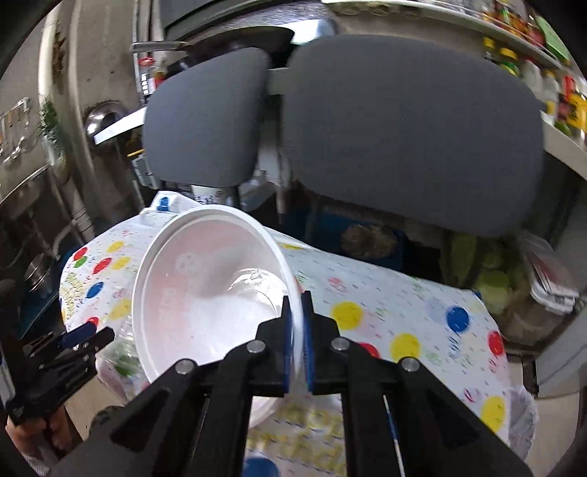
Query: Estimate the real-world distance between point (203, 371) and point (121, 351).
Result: Around 23.4 centimeters.
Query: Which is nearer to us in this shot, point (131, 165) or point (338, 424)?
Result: Point (338, 424).
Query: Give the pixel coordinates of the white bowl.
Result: (206, 279)
